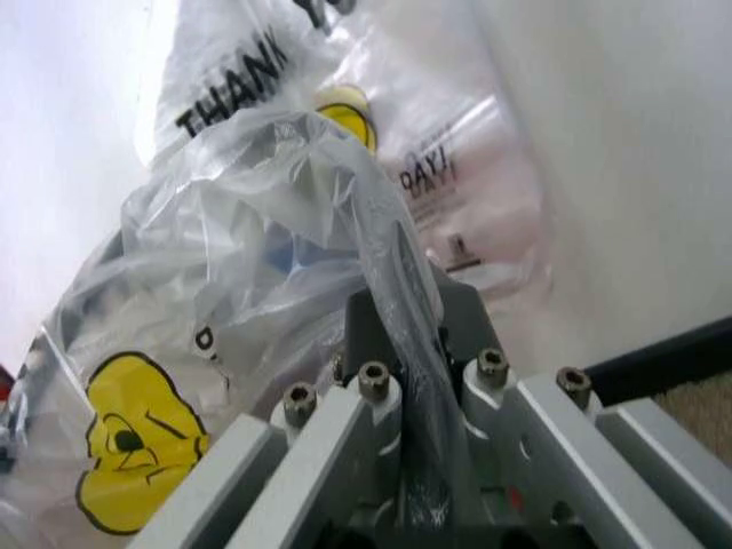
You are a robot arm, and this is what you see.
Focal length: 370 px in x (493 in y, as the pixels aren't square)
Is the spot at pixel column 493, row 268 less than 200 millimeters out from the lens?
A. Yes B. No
B.
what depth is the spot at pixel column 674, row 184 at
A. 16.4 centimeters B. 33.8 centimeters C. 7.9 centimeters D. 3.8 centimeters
B.
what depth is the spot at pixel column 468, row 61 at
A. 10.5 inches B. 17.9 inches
A.
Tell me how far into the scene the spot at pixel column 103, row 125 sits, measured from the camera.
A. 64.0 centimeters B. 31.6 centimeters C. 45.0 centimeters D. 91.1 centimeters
C.
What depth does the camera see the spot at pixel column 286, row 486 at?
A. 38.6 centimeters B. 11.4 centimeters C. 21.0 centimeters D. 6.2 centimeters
D.
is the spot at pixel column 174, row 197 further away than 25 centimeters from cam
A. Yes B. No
B.
